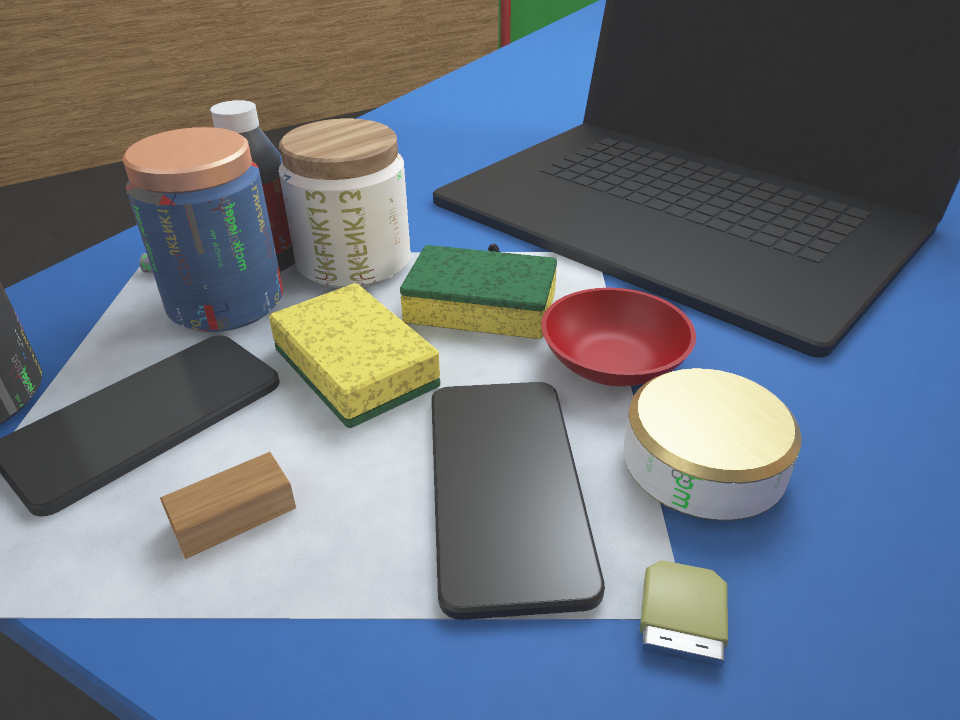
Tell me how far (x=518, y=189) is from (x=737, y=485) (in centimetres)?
38.2

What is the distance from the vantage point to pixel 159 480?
382 millimetres

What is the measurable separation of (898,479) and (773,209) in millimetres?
296

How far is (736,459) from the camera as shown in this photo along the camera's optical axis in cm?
34.3

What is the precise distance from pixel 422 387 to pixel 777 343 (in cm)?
23.6

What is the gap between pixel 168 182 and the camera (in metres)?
0.423

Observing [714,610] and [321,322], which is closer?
[714,610]

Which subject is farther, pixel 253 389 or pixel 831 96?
pixel 831 96

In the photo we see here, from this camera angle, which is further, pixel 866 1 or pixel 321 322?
pixel 866 1

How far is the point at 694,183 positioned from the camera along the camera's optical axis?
65.0 centimetres

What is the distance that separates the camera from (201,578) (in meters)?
0.333

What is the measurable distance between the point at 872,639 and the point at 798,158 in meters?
0.469

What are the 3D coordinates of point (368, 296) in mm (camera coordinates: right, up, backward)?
(-73, 42, -474)

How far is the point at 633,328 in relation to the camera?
47.7 cm

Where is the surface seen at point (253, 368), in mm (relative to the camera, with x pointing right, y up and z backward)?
(-139, -5, -445)

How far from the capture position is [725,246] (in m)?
0.558

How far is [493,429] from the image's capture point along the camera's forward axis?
0.400 m
